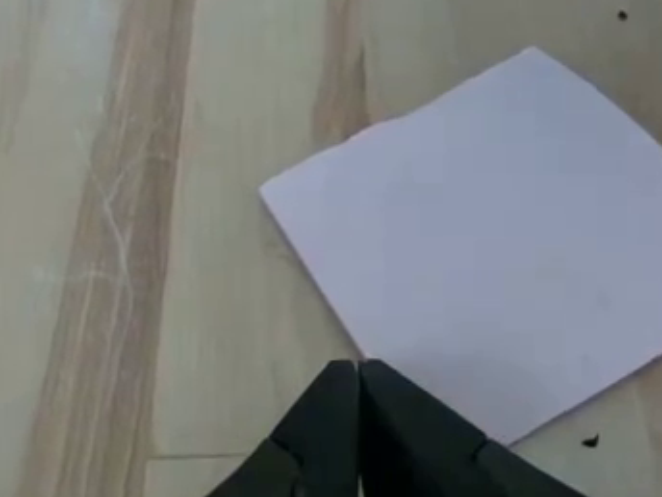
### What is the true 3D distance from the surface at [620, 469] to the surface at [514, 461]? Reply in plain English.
5.7 centimetres or so.

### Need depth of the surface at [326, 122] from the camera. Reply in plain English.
About 15.6 centimetres from the camera.

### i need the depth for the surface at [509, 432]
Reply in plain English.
Maybe 11.7 centimetres.

